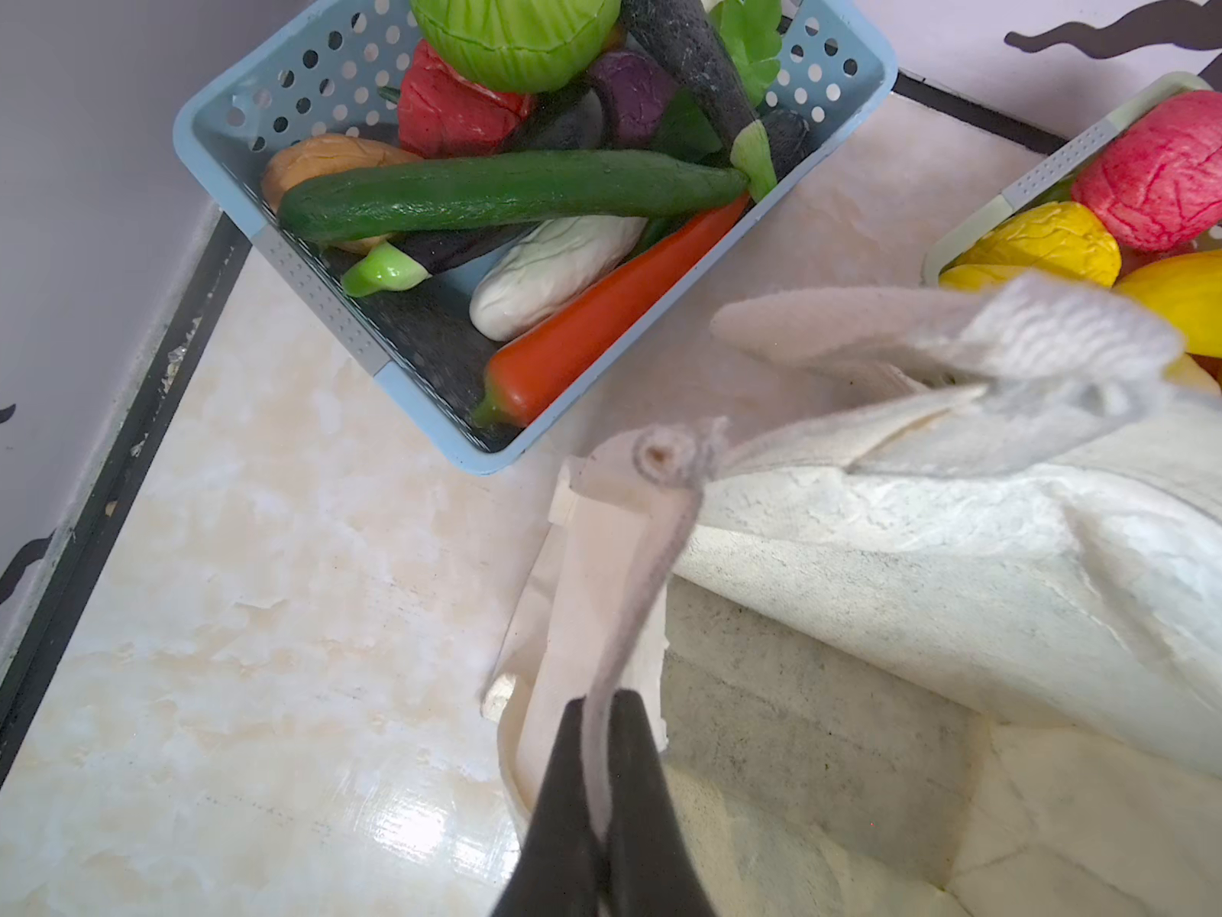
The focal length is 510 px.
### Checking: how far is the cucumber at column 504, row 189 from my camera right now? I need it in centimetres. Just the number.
24

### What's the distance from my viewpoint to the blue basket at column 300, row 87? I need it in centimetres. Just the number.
26

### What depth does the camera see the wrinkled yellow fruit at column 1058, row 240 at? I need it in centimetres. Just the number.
28

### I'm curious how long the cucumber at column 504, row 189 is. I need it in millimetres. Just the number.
225

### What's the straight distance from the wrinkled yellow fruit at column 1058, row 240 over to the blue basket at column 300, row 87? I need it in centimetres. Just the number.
41

